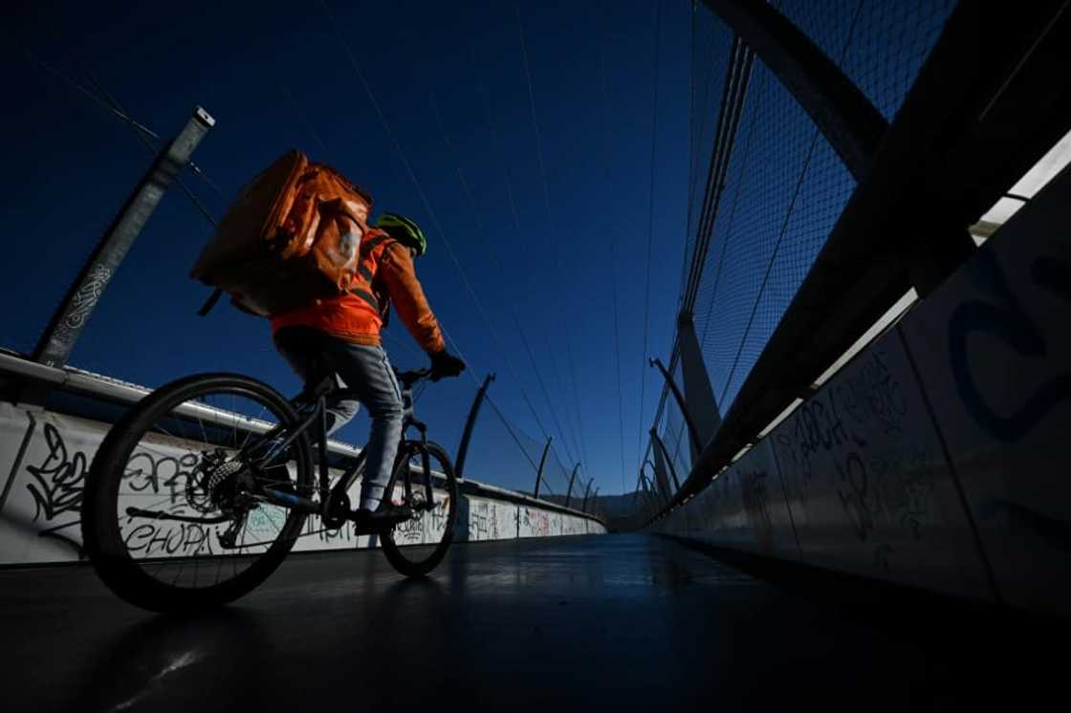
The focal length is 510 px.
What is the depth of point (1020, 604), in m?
0.977
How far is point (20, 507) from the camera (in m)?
2.186
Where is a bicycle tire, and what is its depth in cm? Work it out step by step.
Location: (114, 473)
Opposite edges: (124, 597), (242, 377)
Apparent size = √((242 - 124)² + (597 - 377)²) = 250 px
Physical size ≈ 65.8 cm
Depth = focal length × physical size / apparent size = 510 × 65.8 / 250 = 134.2 cm
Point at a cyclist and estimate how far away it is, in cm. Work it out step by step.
Location: (365, 355)
Opposite edges: (359, 528), (381, 215)
Apparent size = √((381 - 359)² + (528 - 215)²) = 314 px
Physical size ≈ 118.5 cm
Depth = focal length × physical size / apparent size = 510 × 118.5 / 314 = 192.5 cm
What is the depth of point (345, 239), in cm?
174.0
